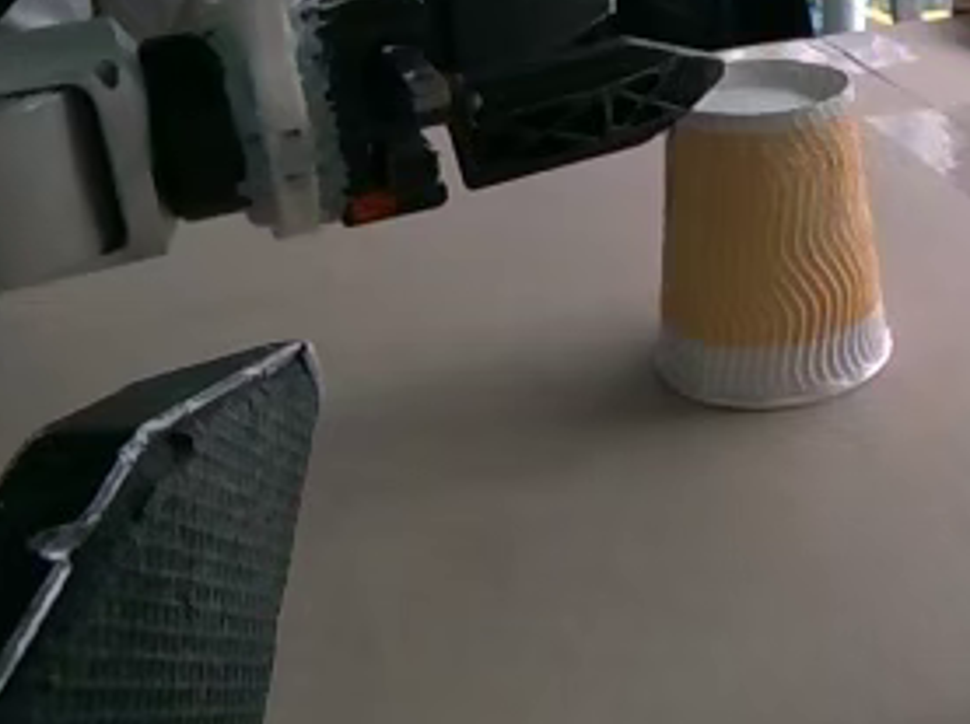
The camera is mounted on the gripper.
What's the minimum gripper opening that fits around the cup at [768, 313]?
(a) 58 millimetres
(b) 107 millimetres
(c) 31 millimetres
a
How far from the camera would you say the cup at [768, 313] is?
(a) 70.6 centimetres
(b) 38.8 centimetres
b
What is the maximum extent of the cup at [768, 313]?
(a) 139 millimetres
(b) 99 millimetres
b
